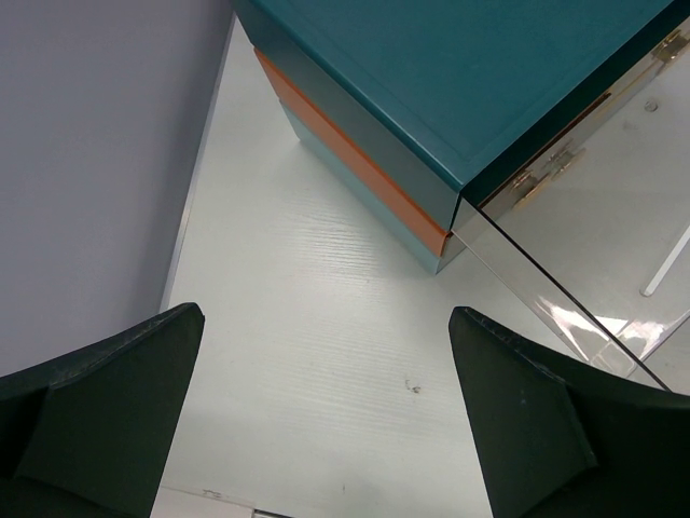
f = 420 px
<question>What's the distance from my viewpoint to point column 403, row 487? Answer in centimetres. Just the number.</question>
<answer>39.4</answer>
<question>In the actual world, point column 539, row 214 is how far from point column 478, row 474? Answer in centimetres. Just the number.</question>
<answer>26.2</answer>
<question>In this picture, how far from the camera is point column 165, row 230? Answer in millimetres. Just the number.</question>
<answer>498</answer>
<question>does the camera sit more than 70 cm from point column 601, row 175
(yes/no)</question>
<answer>No</answer>
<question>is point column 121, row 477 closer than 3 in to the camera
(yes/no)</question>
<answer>No</answer>
